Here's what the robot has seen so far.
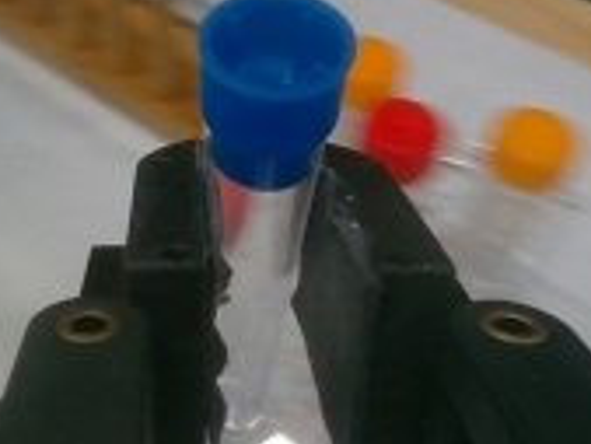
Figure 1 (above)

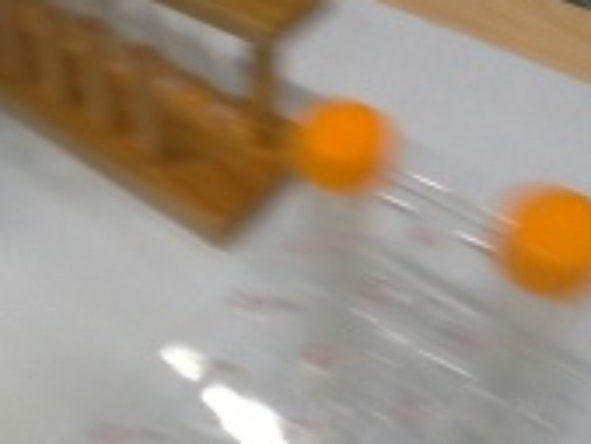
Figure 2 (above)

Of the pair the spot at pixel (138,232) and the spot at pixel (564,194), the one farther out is the spot at pixel (138,232).
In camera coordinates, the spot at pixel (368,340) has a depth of 27.2 cm.
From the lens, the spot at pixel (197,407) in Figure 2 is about 25.5 cm away.
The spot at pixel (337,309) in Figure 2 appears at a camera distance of 20.2 cm.
